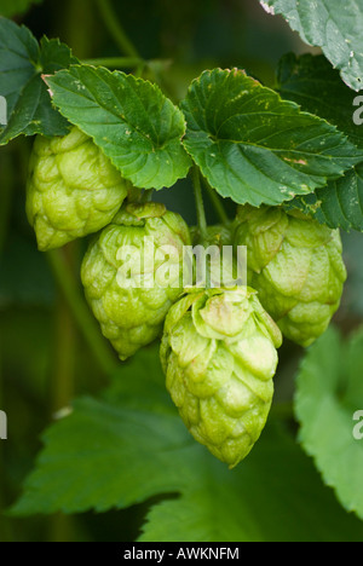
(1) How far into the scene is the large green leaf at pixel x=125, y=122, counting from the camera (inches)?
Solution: About 9.5 in.
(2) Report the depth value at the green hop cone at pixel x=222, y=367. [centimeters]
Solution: About 22.9 cm.
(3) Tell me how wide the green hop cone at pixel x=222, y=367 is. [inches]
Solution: About 1.0 in.
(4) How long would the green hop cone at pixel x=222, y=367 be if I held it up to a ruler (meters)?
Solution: About 0.039 m.
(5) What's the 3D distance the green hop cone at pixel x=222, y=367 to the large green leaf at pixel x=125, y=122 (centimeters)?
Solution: About 6.0 cm.
